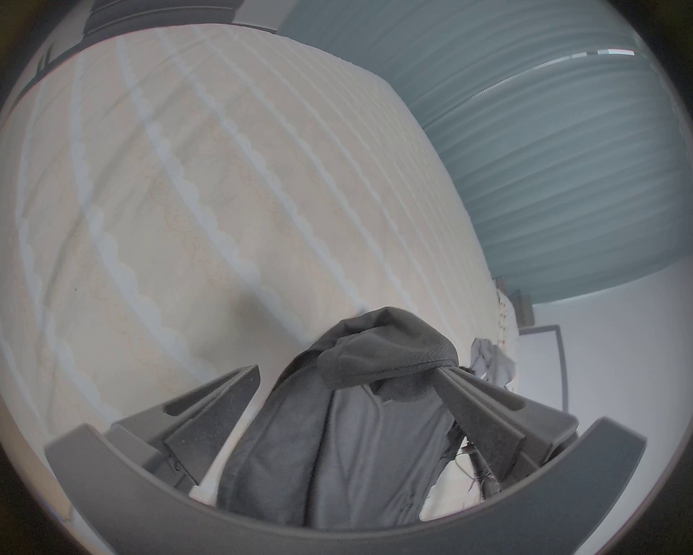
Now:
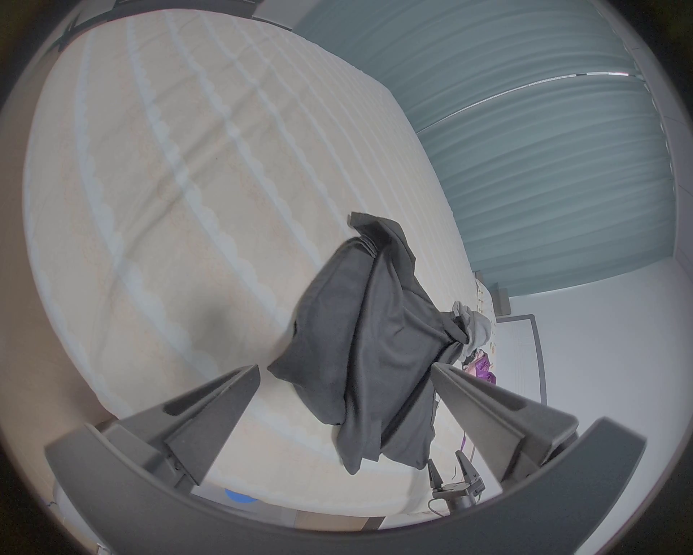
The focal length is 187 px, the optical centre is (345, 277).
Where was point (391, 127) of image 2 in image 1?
[389, 125]
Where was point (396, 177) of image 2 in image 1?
[396, 198]
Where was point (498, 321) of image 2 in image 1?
[521, 333]
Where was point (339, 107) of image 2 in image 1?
[302, 108]
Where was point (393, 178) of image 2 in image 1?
[391, 201]
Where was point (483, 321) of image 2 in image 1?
[507, 364]
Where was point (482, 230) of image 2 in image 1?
[503, 233]
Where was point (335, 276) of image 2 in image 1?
[273, 425]
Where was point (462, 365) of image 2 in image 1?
hidden
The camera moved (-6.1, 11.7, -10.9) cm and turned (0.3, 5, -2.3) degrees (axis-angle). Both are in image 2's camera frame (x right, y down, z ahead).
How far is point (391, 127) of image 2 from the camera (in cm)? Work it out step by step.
Same point in image 1: (389, 125)
Lens distortion: too large to triangulate
Depth by eye ≈ 56.5 cm
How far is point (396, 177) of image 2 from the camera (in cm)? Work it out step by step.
Same point in image 1: (396, 198)
Lens distortion: too large to triangulate
Depth by eye ≈ 45.2 cm
